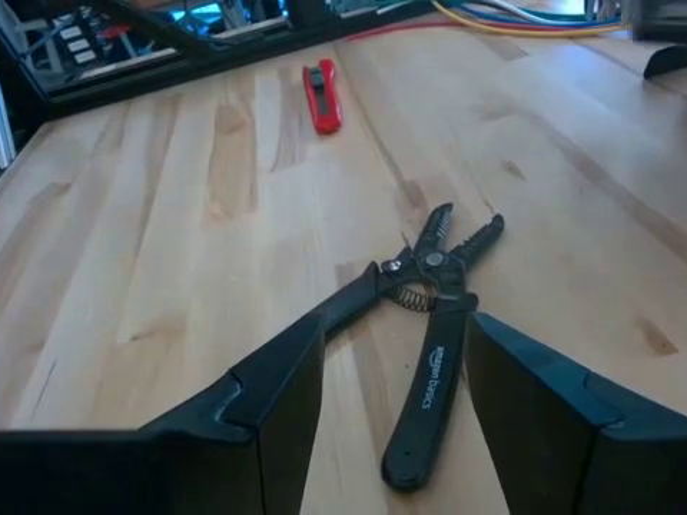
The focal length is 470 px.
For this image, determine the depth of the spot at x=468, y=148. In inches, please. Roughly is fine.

13 in

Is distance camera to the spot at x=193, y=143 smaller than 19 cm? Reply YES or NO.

NO

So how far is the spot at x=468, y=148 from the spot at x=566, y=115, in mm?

79 mm

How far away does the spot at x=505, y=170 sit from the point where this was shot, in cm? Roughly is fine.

30 cm

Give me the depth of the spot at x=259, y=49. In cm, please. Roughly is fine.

58 cm

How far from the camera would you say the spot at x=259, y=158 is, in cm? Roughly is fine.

39 cm

